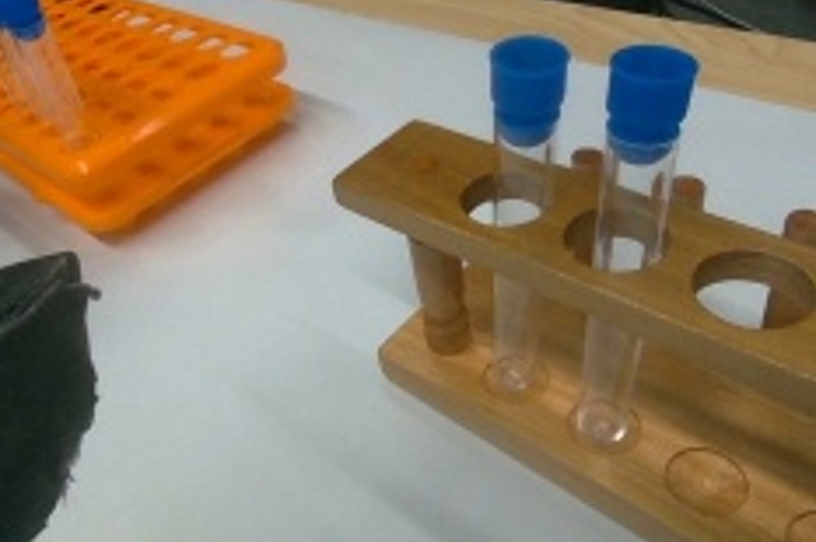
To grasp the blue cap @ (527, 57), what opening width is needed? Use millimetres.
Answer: Probably around 14 mm.
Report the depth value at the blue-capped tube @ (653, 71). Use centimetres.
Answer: The camera is 14.3 cm from the blue-capped tube @ (653, 71).
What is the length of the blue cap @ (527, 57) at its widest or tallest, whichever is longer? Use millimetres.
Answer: Best guess, 23 mm.
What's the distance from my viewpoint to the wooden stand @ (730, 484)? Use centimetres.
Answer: That's 19.3 cm.
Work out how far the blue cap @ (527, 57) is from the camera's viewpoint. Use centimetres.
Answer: 15.6 cm from the camera.
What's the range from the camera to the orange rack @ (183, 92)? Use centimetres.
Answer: 34.8 cm from the camera.
